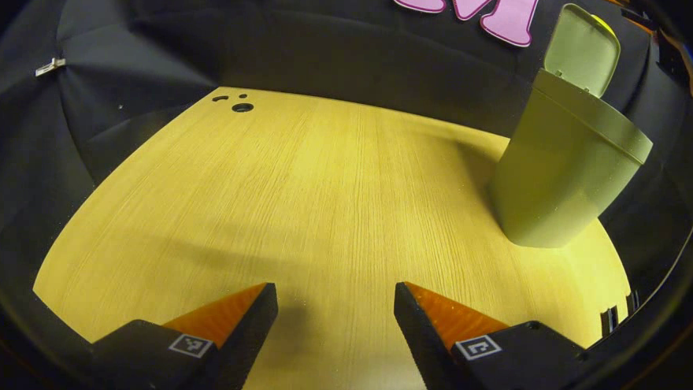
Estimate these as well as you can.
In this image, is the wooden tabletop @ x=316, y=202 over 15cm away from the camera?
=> yes
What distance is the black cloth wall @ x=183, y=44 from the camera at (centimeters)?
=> around 42.7cm
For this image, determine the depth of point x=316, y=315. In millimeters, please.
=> around 227mm
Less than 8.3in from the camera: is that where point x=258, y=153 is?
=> no
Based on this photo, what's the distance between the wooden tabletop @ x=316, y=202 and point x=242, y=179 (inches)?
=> around 4.7in
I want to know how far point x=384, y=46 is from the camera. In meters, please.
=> around 0.466m
